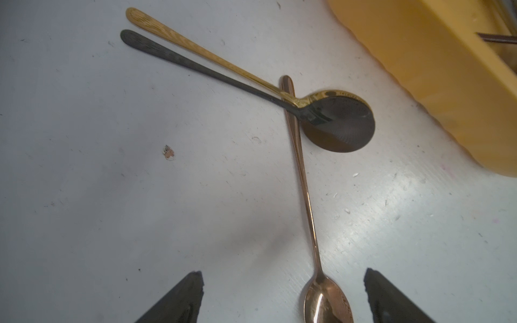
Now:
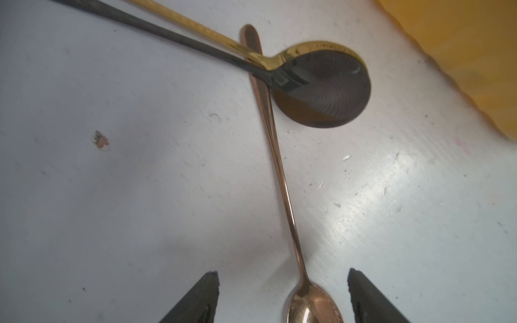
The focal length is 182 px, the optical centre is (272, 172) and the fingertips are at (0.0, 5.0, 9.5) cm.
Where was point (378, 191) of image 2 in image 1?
[380, 203]
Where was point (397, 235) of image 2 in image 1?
[395, 239]
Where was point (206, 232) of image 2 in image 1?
[242, 228]
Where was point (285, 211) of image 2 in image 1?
[306, 214]
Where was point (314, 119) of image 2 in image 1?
[332, 145]
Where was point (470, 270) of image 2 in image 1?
[457, 273]
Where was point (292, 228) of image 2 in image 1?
[311, 228]
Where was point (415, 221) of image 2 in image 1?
[410, 228]
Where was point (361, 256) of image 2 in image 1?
[366, 256]
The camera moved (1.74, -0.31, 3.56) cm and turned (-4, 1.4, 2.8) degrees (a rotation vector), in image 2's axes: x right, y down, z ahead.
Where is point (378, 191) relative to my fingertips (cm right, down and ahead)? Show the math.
Match in image 1: (380, 203)
Lens distortion: small
Corrected for the turn = (380, 203) rotated by (4, -1.4, -2.8) degrees = (374, 185)
Parallax in y = 185 - 191 = -6 px, too small to triangulate
Depth ≈ 12.0 cm
Right of the camera ≈ 6.9 cm
Down from the camera ≈ 1.1 cm
Offset = (right, down, depth) - fingertips = (6.9, 1.1, 12.0) - (0.0, 5.0, 9.5) = (6.9, -3.9, 2.5) cm
Would the fingertips close on that exact spot? no
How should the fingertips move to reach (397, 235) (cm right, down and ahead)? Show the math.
Match in image 1: (395, 239)
Lens distortion: small
Corrected for the turn = (395, 239) rotated by (4, -1.4, -2.8) degrees = (389, 218)
Parallax in y = 218 - 235 = -17 px
Pixels from centre = 218 - 172 = 46 px
Depth = (focal length * move down - pixels from centre * move ahead) / parallax = (182 * (-0.31) - 46 * 3.56) / (-17) = (-56.42 - 163.76) / (-17) = -220.18 / (-17) = 13.0 cm
Right of the camera ≈ 8.9 cm
Down from the camera ≈ 4.1 cm
Offset = (right, down, depth) - fingertips = (8.9, 4.1, 13.0) - (0.0, 5.0, 9.5) = (8.9, -0.9, 3.5) cm
Would the fingertips close on that exact spot? no
